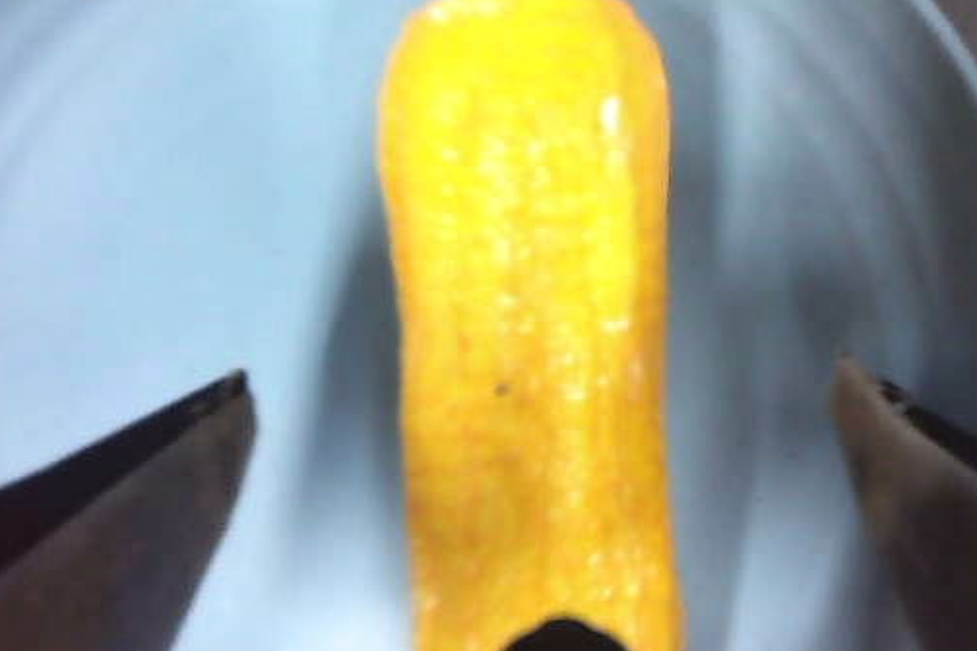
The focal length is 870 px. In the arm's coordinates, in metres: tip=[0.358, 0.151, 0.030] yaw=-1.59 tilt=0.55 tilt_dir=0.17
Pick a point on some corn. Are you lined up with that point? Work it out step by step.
Corn: at (526, 289)
Spot straight below the gripper: (549, 394)
Offset right in the image ≈ 0.000 m
Offset up in the image ≈ 0.014 m
Image right, in the arm's axes = (cos(yaw), sin(yaw)) = (cos(-1.59), sin(-1.59)) = (-0.019, -1.000)
Image up, in the arm's axes = (-sin(yaw), cos(yaw)) = (1.000, -0.019)
Move = offset right · image right + offset up · image up = 0.000 · (-0.019, -1.000) + 0.014 · (1.000, -0.019) = (0.014, 0.000) m
New position = tip + move = (0.358, 0.151) + (0.014, 0.000) = (0.372, 0.151) m
Length of the move = √(0.014² + 0.000²) = 0.014 m
Lined up (within 0.02 m)? 0.014 < 0.02, so yes
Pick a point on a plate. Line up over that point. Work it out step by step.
Plate: at (150, 113)
Spot straight below the gripper: (549, 394)
Offset right in the image ≈ -0.071 m
Offset up in the image ≈ 0.049 m
Image right, in the arm's axes = (cos(yaw), sin(yaw)) = (cos(-1.59), sin(-1.59)) = (-0.019, -1.000)
Image up, in the arm's axes = (-sin(yaw), cos(yaw)) = (1.000, -0.019)
Move = offset right · image right + offset up · image up = -0.071 · (-0.019, -1.000) + 0.049 · (1.000, -0.019) = (0.050, 0.070) m
New position = tip + move = (0.358, 0.151) + (0.050, 0.070) = (0.408, 0.221) m
Length of the move = √(0.050² + 0.070²) = 0.086 m
Lined up before moving (within 0.02 m)? 0.086 ≥ 0.02, so no
